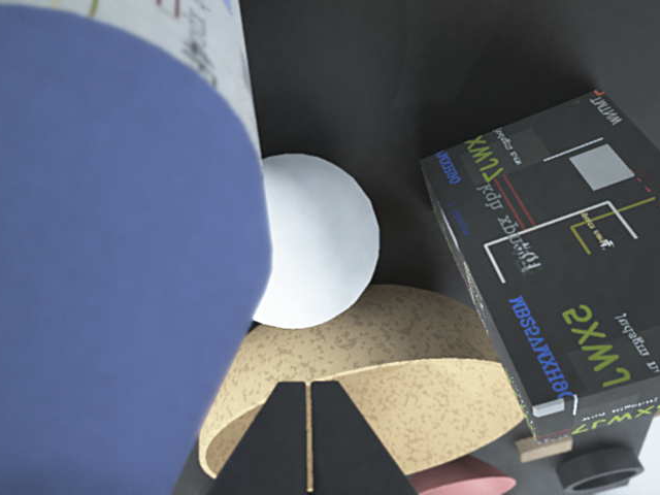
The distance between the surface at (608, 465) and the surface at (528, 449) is 16.4 cm.
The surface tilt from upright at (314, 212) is 27°.
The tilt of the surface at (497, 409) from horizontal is 86°.
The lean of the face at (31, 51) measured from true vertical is 0°.
